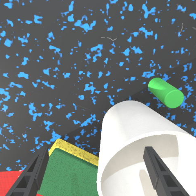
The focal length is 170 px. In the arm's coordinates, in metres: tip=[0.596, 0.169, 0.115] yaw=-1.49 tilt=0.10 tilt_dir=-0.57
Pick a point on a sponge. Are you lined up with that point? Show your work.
Sponge: at (70, 172)
Spot straight below the gripper: (90, 100)
Offset right in the picture ≈ -0.026 m
Offset up in the picture ≈ -0.081 m
Picture right, in the arm's axes = (cos(yaw), sin(yaw)) = (cos(-1.49), sin(-1.49)) = (0.081, -0.997)
Picture up, in the arm's axes = (-sin(yaw), cos(yaw)) = (0.997, 0.081)
Move = offset right × picture right + offset up × picture up = -0.026 × (0.081, -0.997) + (-0.081) × (0.997, 0.081) = (-0.083, 0.019) m
Goal = tip + move = (0.596, 0.169) + (-0.083, 0.019) = (0.513, 0.188) m
Distance to move = √((-0.083)² + 0.019²) = 0.085 m
Lined up (within 0.02 m)? 0.085 ≥ 0.02, so no
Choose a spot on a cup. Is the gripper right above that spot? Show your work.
Cup: at (129, 159)
Spot straight below the gripper: (90, 100)
Offset right in the picture ≈ 0.045 m
Offset up in the picture ≈ -0.066 m
Picture right, in the arm's axes = (cos(yaw), sin(yaw)) = (cos(-1.49), sin(-1.49)) = (0.081, -0.997)
Picture up, in the arm's axes = (-sin(yaw), cos(yaw)) = (0.997, 0.081)
Move = offset right × picture right + offset up × picture up = 0.045 × (0.081, -0.997) + (-0.066) × (0.997, 0.081) = (-0.062, -0.050) m
Goal = tip + move = (0.596, 0.169) + (-0.062, -0.050) = (0.534, 0.119) m
Distance to move = √((-0.062)² + (-0.050)²) = 0.080 m
Lined up (within 0.02 m)? 0.080 ≥ 0.02, so no
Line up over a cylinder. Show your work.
Cylinder: at (166, 92)
Spot straight below the gripper: (90, 100)
Offset right in the picture ≈ 0.067 m
Offset up in the picture ≈ 0.023 m
Picture right, in the arm's axes = (cos(yaw), sin(yaw)) = (cos(-1.49), sin(-1.49)) = (0.081, -0.997)
Picture up, in the arm's axes = (-sin(yaw), cos(yaw)) = (0.997, 0.081)
Move = offset right × picture right + offset up × picture up = 0.067 × (0.081, -0.997) + 0.023 × (0.997, 0.081) = (0.028, -0.065) m
Goal = tip + move = (0.596, 0.169) + (0.028, -0.065) = (0.624, 0.104) m
Distance to move = √(0.028² + (-0.065)²) = 0.071 m
Lined up already (within 0.02 m)? 0.071 ≥ 0.02, so no
